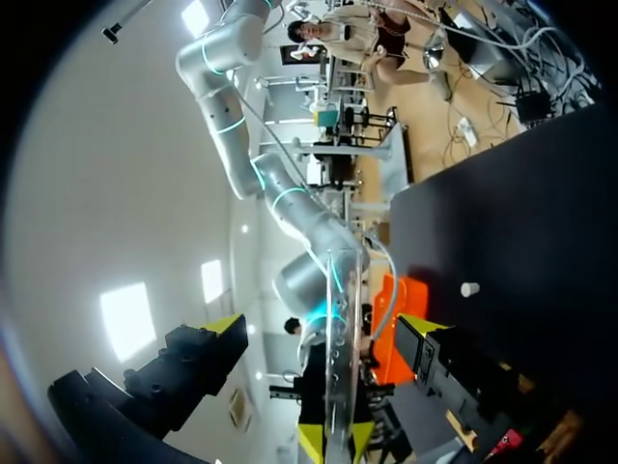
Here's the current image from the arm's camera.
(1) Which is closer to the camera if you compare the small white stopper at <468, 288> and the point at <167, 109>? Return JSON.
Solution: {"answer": "small white stopper at <468, 288>"}
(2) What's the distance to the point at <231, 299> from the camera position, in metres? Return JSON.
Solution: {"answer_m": 3.67}
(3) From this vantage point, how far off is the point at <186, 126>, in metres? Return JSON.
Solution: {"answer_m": 1.94}
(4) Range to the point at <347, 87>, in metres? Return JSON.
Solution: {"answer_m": 2.71}
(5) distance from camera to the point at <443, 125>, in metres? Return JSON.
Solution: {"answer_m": 1.22}
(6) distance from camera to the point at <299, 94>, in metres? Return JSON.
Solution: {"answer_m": 4.98}
